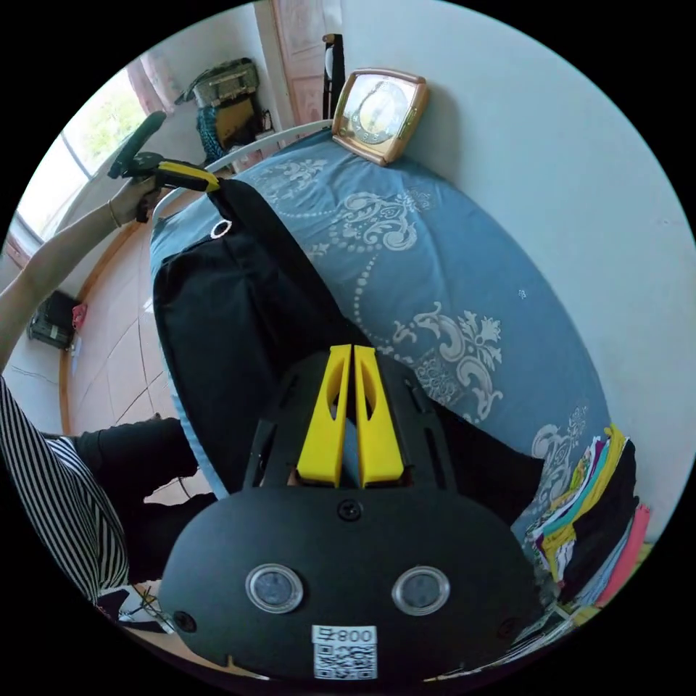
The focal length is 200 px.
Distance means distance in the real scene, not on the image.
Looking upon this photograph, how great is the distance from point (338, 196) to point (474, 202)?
40.7 centimetres

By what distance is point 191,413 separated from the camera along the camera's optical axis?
0.34m

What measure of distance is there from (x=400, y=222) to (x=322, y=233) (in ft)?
0.63

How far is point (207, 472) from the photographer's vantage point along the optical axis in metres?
0.31

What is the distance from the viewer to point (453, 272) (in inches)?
15.60

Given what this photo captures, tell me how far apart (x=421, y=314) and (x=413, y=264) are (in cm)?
11.9

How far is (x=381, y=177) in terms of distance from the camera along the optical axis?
479 millimetres

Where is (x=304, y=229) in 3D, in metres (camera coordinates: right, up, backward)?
(-0.115, 0.309, -0.447)

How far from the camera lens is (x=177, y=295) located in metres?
0.40

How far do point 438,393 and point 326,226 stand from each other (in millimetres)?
455

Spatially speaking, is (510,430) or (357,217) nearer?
(510,430)

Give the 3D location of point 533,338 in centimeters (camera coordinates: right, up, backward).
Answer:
(42.0, 3.2, -35.3)

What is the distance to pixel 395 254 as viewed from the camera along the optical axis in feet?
1.36

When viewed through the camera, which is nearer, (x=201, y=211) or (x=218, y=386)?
(x=218, y=386)

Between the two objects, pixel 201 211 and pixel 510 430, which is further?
pixel 201 211

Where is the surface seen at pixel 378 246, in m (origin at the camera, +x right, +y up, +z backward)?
(0.061, 0.242, -0.422)

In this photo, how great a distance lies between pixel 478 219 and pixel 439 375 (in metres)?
0.46

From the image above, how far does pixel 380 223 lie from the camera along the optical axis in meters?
0.44

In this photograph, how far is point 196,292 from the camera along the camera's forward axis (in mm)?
394

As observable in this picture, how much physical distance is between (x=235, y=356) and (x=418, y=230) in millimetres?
494

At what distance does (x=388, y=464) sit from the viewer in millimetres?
62
